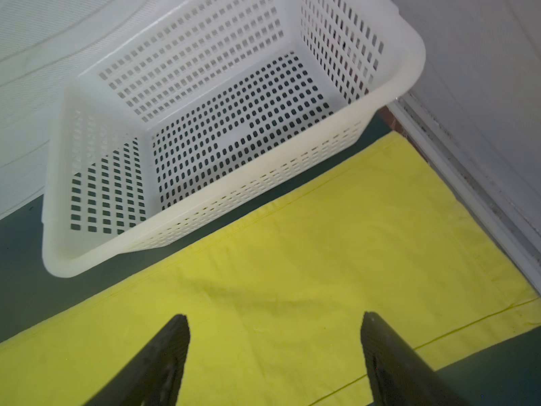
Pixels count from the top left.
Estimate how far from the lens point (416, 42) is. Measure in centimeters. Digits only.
15.6

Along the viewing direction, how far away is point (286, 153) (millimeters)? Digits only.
169

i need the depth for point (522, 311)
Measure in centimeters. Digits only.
17.7

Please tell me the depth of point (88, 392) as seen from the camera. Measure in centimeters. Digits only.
26.0

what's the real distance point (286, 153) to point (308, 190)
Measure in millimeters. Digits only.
101

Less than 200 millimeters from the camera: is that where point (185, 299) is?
no

